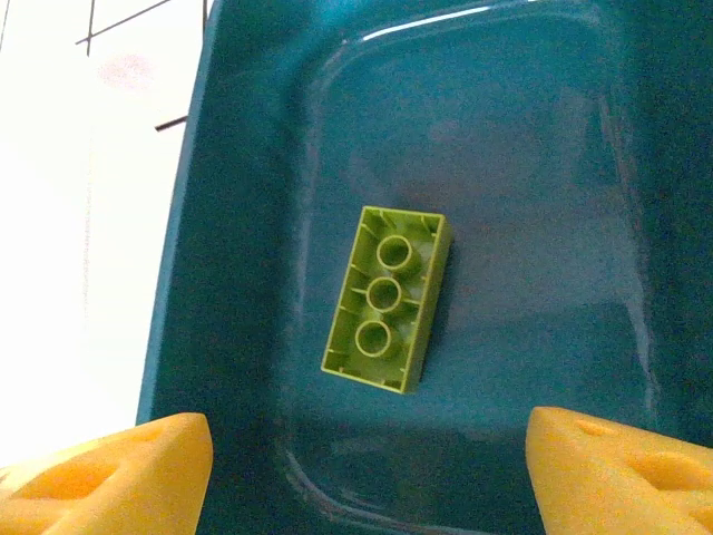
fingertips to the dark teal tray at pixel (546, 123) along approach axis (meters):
0.114
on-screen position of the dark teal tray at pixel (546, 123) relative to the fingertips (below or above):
above
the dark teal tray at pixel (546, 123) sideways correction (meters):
right 0.073
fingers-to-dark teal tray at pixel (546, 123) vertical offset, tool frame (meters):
up 0.048
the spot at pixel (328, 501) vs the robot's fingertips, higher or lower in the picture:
lower
